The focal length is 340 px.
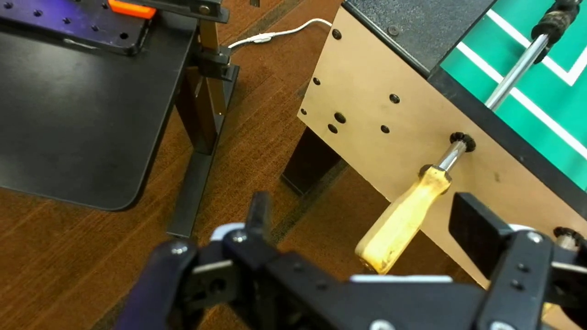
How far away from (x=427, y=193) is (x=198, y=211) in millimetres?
931

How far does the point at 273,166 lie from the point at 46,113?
0.959 metres

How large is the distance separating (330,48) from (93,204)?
310mm

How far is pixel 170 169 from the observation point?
3.865 ft

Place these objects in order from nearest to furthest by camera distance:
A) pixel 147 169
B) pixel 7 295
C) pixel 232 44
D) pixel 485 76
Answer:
pixel 147 169 → pixel 485 76 → pixel 7 295 → pixel 232 44

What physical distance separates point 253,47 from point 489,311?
141.0cm

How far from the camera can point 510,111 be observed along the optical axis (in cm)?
49.6

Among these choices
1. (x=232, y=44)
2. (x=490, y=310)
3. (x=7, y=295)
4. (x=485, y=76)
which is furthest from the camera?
(x=232, y=44)

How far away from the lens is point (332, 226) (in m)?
1.226

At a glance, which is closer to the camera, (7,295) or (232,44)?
(7,295)

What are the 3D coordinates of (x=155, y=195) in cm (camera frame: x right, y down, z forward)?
(-48.0, 10.2, 115.0)

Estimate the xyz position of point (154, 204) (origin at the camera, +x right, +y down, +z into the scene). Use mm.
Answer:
(-479, 130, 1144)

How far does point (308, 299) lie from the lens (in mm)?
80

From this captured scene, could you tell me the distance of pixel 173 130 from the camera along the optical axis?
3.974 feet

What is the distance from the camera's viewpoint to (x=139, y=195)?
0.984 feet

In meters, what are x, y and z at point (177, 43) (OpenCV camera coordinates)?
(-0.118, -0.122, 0.337)

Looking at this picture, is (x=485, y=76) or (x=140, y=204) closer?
(x=485, y=76)

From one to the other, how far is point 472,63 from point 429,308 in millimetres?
516

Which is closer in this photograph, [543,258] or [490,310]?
[490,310]

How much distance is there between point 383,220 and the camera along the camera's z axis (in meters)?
0.326

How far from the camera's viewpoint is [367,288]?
89mm

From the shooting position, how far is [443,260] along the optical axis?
1276mm

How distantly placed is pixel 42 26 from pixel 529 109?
2.006 ft
